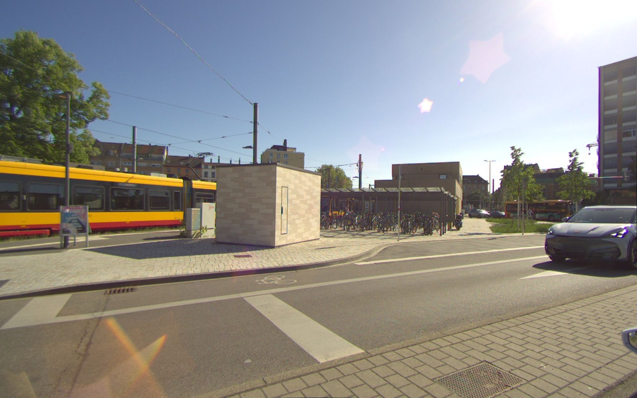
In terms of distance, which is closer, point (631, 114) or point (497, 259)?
point (497, 259)

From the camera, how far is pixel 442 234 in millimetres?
16999

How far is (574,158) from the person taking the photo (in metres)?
26.0

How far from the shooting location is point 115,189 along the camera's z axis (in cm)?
1871

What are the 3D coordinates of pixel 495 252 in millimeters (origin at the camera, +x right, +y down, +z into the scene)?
(5817, 1637, 10900)

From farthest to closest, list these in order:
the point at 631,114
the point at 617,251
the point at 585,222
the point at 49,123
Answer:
the point at 631,114 > the point at 49,123 > the point at 585,222 > the point at 617,251

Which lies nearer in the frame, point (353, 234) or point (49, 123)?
point (353, 234)

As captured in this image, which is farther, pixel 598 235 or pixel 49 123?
pixel 49 123

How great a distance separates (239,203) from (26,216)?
33.6ft

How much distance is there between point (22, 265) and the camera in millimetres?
7418

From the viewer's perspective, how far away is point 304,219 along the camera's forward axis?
44.4ft

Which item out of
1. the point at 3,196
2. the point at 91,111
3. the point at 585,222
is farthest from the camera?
the point at 91,111

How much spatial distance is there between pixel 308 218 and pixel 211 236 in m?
4.13

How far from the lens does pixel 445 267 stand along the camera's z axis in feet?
26.5

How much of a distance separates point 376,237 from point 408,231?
4906 millimetres

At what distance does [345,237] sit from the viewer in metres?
14.7

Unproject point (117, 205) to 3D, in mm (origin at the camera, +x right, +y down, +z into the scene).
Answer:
(-12754, 252, 20465)

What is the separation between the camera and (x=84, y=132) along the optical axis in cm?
4473

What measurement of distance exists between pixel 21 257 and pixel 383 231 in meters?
15.3

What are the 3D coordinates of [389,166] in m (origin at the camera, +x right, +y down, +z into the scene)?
(10.04, -4.87, 47.61)

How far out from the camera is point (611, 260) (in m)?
9.17

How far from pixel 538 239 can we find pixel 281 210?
11955mm

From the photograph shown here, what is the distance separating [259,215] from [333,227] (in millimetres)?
9865
